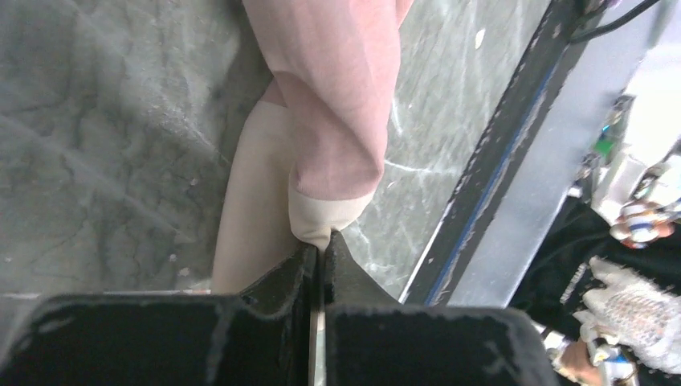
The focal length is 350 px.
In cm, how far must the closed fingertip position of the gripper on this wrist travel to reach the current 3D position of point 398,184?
7.8

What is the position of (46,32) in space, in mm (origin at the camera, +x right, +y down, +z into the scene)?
(-65, -36, 76)

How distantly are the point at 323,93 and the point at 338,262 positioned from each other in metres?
0.053

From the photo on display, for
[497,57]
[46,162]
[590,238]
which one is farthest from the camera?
[590,238]

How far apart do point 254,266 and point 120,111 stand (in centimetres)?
6.8

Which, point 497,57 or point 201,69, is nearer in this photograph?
point 201,69

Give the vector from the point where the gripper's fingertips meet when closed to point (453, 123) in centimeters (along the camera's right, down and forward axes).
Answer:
(8.1, -6.5, 7.8)

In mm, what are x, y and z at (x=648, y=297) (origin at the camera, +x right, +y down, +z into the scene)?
(842, 277, 934)

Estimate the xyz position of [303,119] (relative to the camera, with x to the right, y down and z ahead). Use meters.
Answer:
(-0.012, -0.025, 0.116)

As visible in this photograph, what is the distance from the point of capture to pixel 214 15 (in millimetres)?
99

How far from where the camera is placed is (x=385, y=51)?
0.415 feet

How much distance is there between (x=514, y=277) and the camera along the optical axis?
0.618 metres

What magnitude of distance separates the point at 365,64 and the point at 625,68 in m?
0.696

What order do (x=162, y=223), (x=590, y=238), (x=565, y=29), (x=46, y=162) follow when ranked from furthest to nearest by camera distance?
(x=590, y=238)
(x=565, y=29)
(x=162, y=223)
(x=46, y=162)

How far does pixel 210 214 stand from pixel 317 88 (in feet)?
0.195

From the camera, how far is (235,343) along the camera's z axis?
0.037 meters

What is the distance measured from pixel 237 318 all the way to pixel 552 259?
1.246 m

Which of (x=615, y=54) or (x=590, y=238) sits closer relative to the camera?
(x=615, y=54)

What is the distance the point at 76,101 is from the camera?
8.5 cm

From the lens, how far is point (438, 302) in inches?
13.59

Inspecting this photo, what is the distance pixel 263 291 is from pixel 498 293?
0.583m

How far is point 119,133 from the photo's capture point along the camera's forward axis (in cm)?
9.4

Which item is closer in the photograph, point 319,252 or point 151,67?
point 151,67

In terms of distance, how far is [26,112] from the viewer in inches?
3.12

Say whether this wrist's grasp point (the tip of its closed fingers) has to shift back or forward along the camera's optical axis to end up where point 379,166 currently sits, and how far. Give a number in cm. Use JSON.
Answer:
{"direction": "back", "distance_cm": 1.9}

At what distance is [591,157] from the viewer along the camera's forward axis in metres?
0.664

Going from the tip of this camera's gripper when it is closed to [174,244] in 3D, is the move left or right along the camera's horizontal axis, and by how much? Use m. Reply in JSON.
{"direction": "left", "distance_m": 0.051}
